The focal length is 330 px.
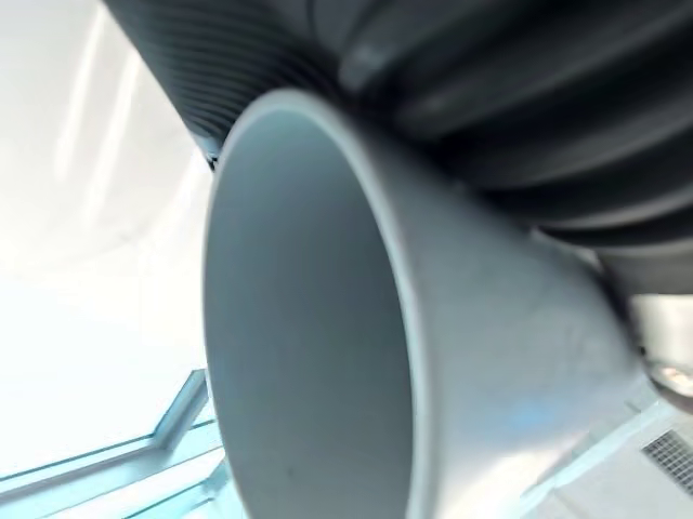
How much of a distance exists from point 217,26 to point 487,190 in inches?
2.55

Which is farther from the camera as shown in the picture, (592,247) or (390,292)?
(390,292)

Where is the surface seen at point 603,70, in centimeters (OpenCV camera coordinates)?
(3.8, -3.0, 5.0)

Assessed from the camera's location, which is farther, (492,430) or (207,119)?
(207,119)

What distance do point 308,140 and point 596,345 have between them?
81 millimetres

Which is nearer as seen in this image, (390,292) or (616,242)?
(616,242)

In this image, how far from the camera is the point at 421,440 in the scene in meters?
0.045

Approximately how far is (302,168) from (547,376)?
2.92 inches

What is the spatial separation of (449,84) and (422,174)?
17mm

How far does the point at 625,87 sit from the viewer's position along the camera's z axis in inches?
2.02

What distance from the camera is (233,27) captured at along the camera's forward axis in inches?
2.62

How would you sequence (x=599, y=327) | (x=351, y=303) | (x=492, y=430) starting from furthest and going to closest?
(x=351, y=303) → (x=599, y=327) → (x=492, y=430)

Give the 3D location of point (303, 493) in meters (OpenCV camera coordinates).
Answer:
(-0.015, 0.063, 0.090)

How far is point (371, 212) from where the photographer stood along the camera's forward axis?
0.104 m

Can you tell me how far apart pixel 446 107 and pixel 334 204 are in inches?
1.89

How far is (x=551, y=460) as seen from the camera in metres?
0.068

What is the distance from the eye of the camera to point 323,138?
0.078 metres

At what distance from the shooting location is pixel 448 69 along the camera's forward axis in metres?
0.058

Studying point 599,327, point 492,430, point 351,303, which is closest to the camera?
point 492,430

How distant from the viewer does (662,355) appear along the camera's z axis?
7.7cm

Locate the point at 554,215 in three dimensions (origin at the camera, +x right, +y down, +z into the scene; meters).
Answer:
(0.039, -0.010, 0.064)

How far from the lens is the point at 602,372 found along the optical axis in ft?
0.241
